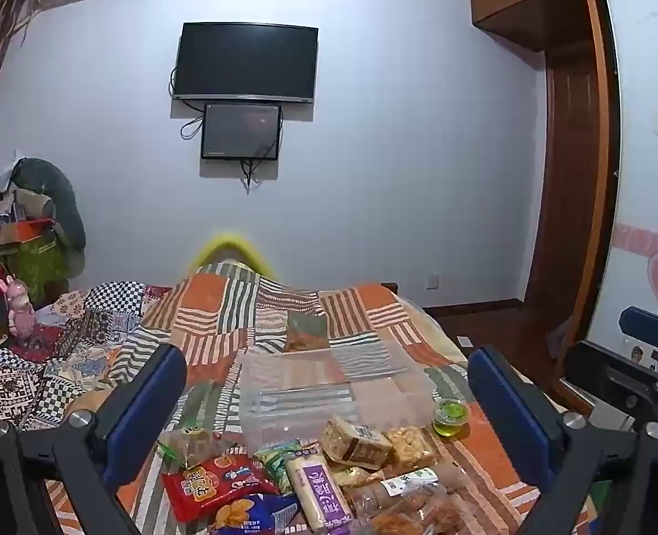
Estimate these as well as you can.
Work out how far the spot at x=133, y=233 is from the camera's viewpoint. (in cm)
159.2
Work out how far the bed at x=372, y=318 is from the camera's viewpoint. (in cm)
90.2
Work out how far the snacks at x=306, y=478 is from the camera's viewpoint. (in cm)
30.3
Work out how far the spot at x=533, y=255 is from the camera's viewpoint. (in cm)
219.8
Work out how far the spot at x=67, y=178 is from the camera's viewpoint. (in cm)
139.9
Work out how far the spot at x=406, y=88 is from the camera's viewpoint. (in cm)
171.9
